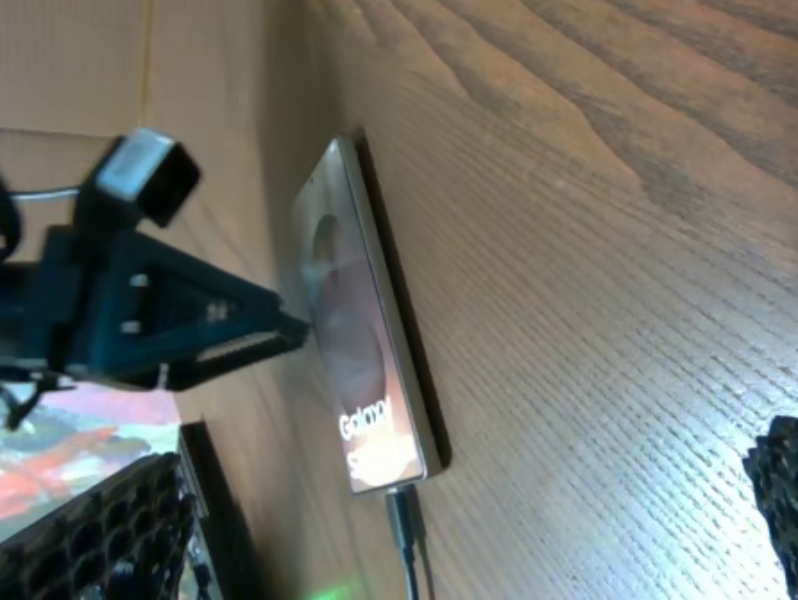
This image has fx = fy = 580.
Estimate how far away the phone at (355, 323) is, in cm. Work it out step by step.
Physical span ≈ 15.7 cm
Opposite edges: (314, 170), (398, 485)
Span in the image = √((398 - 314)² + (485 - 170)²) = 326 px
Depth = focal length · physical span / span in the image = 580 · 15.7 / 326 = 27.9 cm
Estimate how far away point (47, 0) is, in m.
0.624
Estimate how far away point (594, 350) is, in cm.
17.2
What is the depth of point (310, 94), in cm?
32.3
